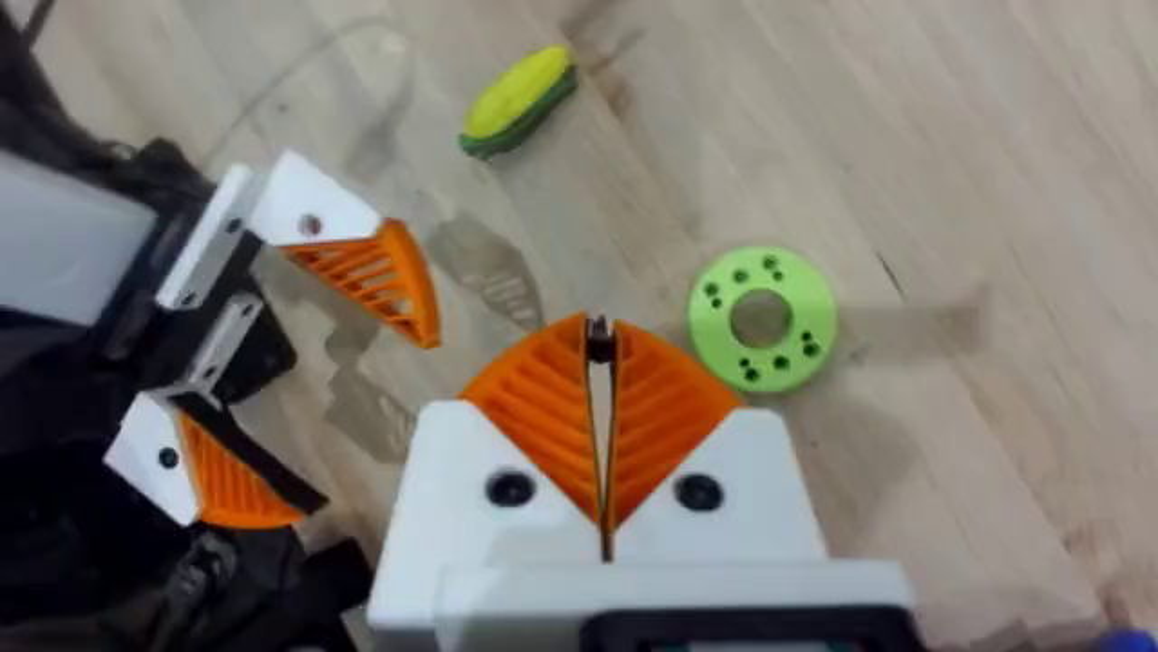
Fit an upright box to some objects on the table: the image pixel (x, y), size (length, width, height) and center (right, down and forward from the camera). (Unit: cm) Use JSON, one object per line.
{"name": "green plastic ring", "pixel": [809, 341], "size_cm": [8.8, 8.5, 2.0], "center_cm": [11.3, -0.5, 41.1]}
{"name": "yellow green toy corn", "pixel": [522, 98], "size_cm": [8.9, 3.6, 2.9], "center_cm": [-3.8, -14.5, 43.4]}

